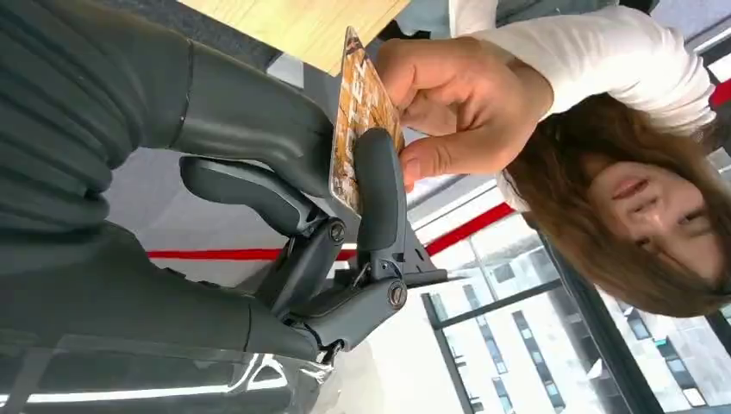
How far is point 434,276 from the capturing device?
1184 mm

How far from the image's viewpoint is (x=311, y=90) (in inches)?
54.74

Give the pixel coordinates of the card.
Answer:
[360,116]
